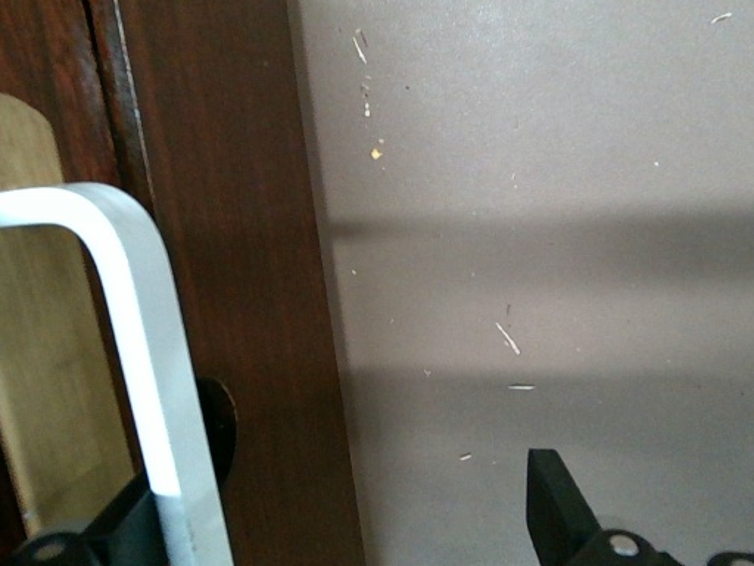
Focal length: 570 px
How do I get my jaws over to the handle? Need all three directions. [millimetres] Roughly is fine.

left by 48, up by 71 and back by 41

